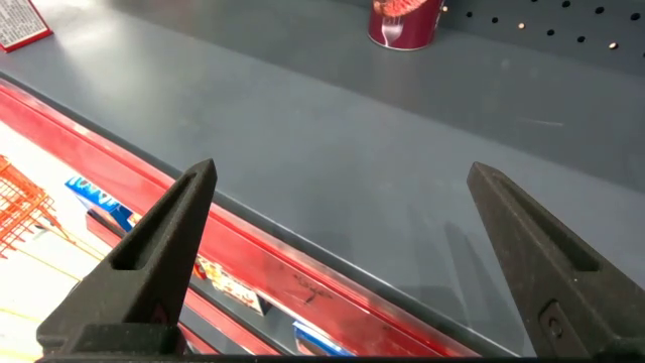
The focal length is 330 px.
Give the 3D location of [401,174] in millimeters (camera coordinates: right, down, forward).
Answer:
(50, -4, 206)

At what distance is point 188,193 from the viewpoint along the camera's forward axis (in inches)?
3.94

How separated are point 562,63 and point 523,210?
0.268m

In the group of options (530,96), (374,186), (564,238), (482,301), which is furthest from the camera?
(530,96)

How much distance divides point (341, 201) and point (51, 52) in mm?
315

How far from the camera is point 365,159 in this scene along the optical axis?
215mm

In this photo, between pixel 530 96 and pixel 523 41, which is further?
pixel 523 41

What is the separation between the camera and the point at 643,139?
0.738 ft

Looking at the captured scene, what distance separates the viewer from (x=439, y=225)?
18.3 cm

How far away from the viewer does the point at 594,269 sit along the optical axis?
0.078m

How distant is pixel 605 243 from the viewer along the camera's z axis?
0.577 ft

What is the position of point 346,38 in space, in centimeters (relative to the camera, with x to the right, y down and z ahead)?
(2.4, -13.6, 31.3)

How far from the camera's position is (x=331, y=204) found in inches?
7.57

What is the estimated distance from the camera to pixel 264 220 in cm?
18.7

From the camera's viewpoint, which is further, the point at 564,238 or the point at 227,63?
the point at 227,63

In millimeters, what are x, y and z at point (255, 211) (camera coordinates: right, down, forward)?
(-38, 17, 190)

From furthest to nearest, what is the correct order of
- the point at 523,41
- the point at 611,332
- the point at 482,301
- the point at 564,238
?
the point at 523,41
the point at 482,301
the point at 564,238
the point at 611,332

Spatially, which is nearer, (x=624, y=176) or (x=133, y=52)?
(x=624, y=176)

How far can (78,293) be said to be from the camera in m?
0.068

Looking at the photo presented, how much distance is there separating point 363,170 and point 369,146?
22 mm

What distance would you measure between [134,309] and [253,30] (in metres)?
0.314

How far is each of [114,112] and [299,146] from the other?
14.8cm

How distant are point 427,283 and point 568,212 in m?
0.100
